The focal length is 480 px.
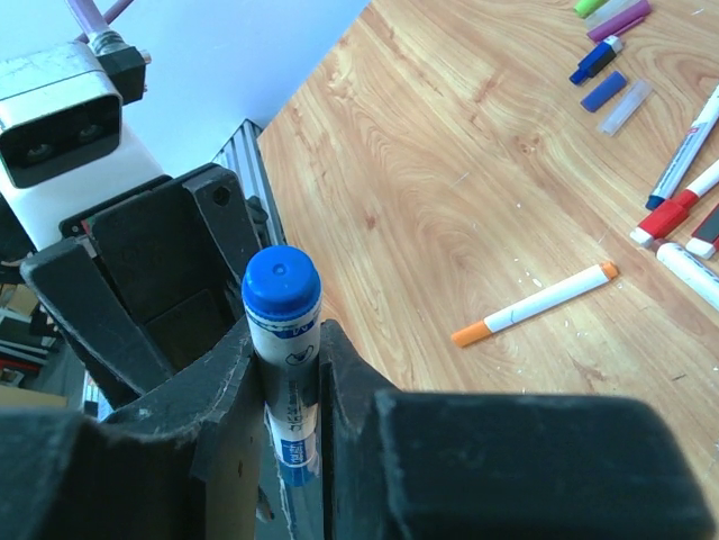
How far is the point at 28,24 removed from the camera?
62.7cm

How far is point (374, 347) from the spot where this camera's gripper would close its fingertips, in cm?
30.8

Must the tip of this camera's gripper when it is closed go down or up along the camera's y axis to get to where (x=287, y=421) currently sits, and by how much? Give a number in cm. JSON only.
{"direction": "down", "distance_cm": 2.3}

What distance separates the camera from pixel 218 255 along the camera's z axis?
19.2 cm

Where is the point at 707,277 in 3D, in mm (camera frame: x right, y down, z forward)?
(194, 4, 289)

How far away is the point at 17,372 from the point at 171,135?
4176 mm

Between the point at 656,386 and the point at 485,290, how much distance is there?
0.132m

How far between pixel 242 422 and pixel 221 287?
12.7 cm

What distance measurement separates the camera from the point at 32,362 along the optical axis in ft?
12.650

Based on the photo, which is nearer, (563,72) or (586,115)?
(586,115)

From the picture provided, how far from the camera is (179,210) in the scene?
0.619ft

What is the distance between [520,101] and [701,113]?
0.145 metres

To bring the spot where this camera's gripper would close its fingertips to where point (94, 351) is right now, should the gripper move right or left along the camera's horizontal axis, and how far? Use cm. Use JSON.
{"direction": "left", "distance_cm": 7.3}

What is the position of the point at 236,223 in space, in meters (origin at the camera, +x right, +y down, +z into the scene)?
(-0.051, -0.019, 0.193)

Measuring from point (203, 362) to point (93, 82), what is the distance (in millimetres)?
110

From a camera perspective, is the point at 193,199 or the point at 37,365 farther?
the point at 37,365

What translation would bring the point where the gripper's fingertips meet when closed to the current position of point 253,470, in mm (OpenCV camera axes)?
(-2, 25, -48)

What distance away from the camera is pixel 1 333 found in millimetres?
3763

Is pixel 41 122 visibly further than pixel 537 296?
No

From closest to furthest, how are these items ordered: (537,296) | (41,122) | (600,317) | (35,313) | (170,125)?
(41,122)
(600,317)
(537,296)
(170,125)
(35,313)

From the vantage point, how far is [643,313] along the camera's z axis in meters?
0.313

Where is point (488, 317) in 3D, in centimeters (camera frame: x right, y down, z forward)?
(9.5, 3.6, 37.2)

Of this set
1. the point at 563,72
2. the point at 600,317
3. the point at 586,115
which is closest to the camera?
the point at 600,317

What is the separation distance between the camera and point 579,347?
0.331 metres

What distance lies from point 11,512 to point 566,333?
351 millimetres

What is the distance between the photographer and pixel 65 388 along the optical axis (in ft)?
11.368

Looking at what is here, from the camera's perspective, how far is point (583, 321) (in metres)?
0.335
